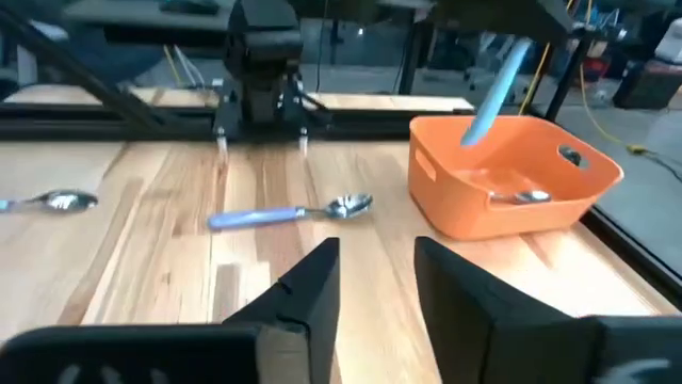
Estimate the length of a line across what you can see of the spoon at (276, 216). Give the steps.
Actual size ~ 16.1 cm
Edges: (209, 226), (369, 203)
Apparent size = sqrt((369 - 209)**2 + (226 - 203)**2) = 162 px
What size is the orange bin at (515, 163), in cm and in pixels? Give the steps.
Actual size ~ 21.5 cm
Edges: (408, 178), (621, 178)
Apparent size = 621 - 408 = 213 px
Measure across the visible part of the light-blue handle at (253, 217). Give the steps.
Actual size ~ 9.4 cm
Edges: (208, 222), (304, 212)
Apparent size = sqrt((304 - 208)**2 + (222 - 212)**2) = 97 px
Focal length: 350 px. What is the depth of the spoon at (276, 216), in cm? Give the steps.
Distance = focal length * actual size / apparent size = 350 * 16.1 / 162 = 34.8 cm
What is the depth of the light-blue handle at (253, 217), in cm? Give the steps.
Distance = focal length * actual size / apparent size = 350 * 9.4 / 97 = 33.9 cm
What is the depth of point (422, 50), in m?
3.561
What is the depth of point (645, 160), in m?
2.605
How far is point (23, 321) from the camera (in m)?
0.237
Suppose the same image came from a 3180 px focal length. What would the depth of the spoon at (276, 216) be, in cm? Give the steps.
Distance = focal length * actual size / apparent size = 3180 * 16.1 / 162 = 316.0 cm
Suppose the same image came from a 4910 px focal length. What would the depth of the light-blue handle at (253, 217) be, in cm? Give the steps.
Distance = focal length * actual size / apparent size = 4910 * 9.4 / 97 = 475.8 cm
